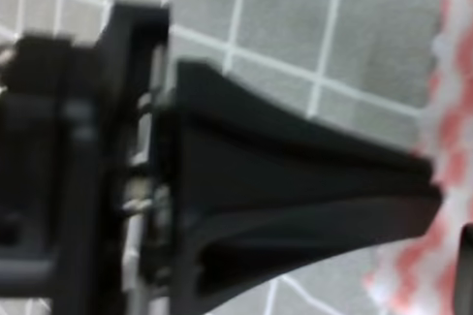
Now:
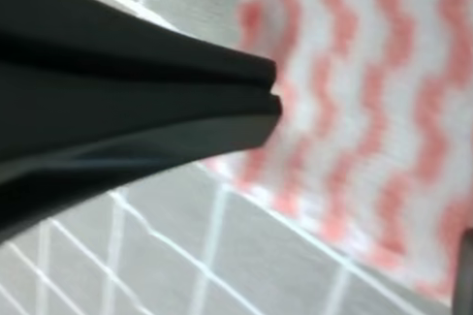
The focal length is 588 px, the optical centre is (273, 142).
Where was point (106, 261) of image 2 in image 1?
out of view
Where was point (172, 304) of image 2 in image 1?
out of view
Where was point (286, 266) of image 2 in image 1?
out of view
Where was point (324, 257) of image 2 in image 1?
out of view
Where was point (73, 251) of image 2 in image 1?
out of view
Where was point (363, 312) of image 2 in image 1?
out of view
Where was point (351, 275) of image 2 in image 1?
out of view
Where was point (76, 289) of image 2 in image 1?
out of view
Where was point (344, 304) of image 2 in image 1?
out of view
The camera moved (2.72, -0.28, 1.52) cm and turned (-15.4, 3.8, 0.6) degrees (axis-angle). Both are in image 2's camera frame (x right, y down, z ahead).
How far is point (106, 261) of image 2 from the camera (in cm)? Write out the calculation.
Same point in image 1: out of view, so can't triangulate
Estimated depth ≈ 26.5 cm
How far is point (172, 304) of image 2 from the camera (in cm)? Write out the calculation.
Same point in image 1: out of view, so can't triangulate
Estimated depth ≈ 24.0 cm
